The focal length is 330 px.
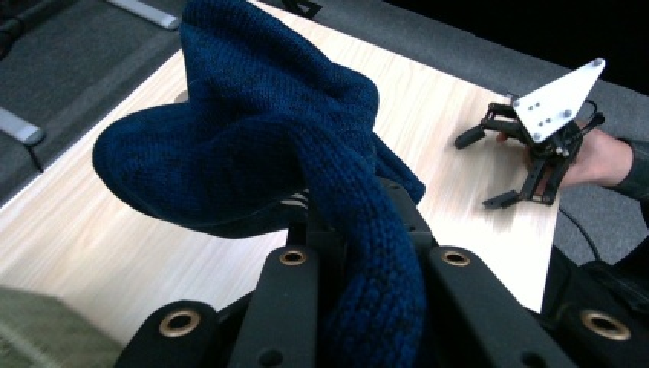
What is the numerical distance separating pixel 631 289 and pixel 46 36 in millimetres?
2157

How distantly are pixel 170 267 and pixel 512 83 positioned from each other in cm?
144.4

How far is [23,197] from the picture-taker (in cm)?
39.8

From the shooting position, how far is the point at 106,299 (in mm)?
348

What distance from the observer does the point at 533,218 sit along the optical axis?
42.4 cm

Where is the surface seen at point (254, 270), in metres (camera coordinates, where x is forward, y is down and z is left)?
(0.370, 0.096, 0.078)

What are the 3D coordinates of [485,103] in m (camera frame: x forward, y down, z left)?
(0.515, -0.126, -0.251)

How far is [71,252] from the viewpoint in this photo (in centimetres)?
36.9

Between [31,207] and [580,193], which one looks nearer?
[31,207]

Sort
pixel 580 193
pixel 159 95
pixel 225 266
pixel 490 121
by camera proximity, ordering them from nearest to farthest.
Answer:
1. pixel 225 266
2. pixel 490 121
3. pixel 159 95
4. pixel 580 193

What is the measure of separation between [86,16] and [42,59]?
0.309 meters

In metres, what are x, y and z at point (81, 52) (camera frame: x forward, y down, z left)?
(1.459, -0.581, 1.075)

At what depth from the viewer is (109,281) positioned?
14.04 inches

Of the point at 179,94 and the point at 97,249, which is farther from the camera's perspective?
the point at 179,94

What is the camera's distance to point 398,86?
0.519 meters

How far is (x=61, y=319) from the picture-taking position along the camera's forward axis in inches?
11.74

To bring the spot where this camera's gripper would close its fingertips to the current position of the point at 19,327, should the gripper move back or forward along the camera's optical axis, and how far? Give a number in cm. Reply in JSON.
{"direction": "forward", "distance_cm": 12.3}

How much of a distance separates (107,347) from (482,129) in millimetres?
488

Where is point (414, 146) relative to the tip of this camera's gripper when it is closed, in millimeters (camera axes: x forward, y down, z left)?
(353, -61, -116)

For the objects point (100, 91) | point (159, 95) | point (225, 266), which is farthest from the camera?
point (100, 91)

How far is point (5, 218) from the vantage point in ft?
1.262

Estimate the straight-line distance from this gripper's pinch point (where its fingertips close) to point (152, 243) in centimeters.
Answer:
34.2

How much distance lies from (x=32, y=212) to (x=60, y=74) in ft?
4.470

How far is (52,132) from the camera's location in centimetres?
125.4

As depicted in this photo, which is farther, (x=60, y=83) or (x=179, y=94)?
(x=60, y=83)

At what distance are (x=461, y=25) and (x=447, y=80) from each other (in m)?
1.015

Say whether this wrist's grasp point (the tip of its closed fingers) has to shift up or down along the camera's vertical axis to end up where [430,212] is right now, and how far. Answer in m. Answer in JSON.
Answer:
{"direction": "down", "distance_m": 0.028}
